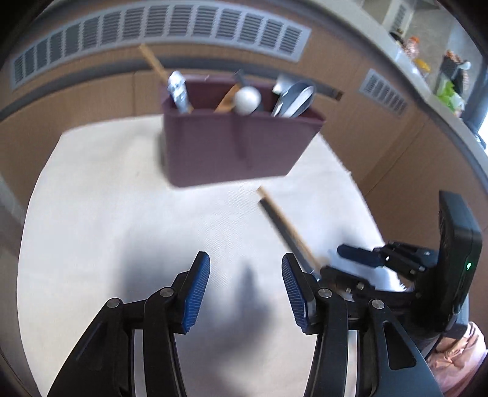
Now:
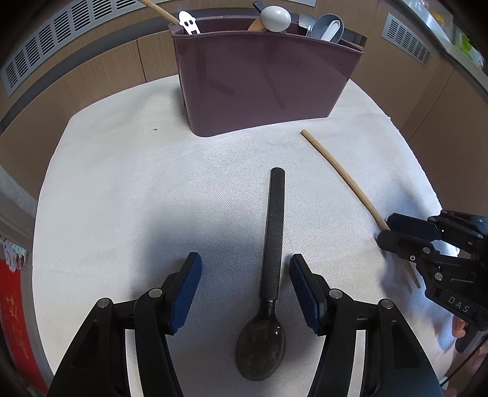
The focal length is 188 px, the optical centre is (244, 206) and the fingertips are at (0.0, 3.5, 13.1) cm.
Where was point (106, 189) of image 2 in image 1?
[92, 220]
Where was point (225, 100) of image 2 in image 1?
[198, 163]
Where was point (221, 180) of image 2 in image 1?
[186, 230]
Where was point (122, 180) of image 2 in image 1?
[106, 216]
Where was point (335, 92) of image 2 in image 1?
[295, 156]
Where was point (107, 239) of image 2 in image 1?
[91, 263]
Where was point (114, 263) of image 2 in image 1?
[95, 283]
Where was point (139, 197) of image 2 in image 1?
[119, 234]
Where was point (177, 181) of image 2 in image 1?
[151, 226]
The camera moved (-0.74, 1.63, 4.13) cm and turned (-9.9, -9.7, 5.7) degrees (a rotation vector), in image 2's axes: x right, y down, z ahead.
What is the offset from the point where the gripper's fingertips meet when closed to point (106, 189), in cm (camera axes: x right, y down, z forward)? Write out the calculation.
Match in image 1: (92, 220)
Lens distortion: too large to triangulate
Estimated depth ~ 14.0 cm
Right of the camera ~ -12.8 cm
Down from the camera ~ -1.5 cm
From the fingertips = (right, down, depth) - fingertips = (-12.8, -1.5, 14.0) - (0.0, 3.5, 13.1) = (-12.8, -5.0, 0.9) cm
Between the fingers? no
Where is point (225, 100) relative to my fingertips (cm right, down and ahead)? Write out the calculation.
Match in image 1: (198, 163)
Lens distortion: too large to triangulate
Estimated depth ~ 13.9 cm
Right of the camera ~ -1.6 cm
Down from the camera ~ -8.9 cm
From the fingertips = (right, down, depth) - fingertips = (-1.6, -8.9, 13.9) - (0.0, 3.5, 13.1) = (-1.6, -12.4, 0.8) cm
Between the fingers? no
